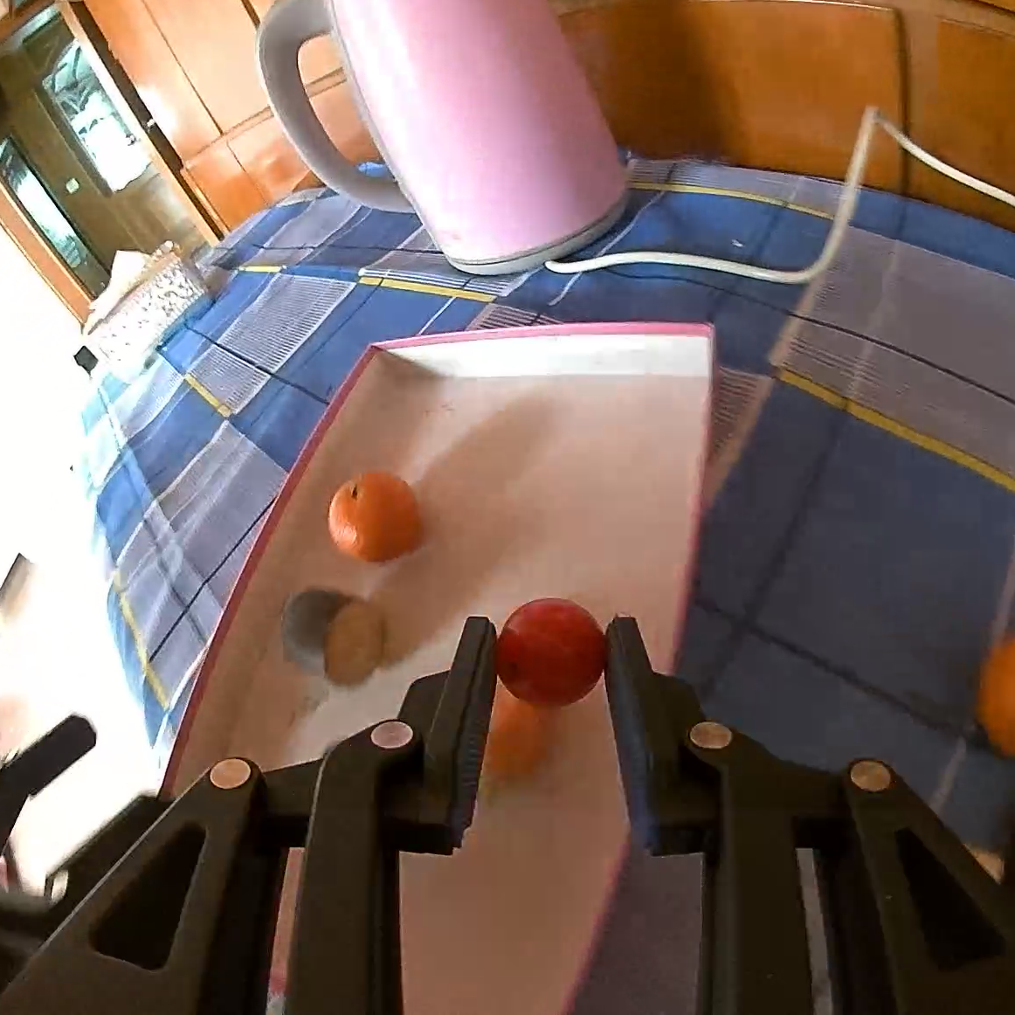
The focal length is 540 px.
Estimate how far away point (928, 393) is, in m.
0.199
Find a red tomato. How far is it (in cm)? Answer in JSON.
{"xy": [548, 642], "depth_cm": 10.9}
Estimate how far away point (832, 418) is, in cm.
20.6
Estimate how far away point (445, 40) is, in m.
0.211
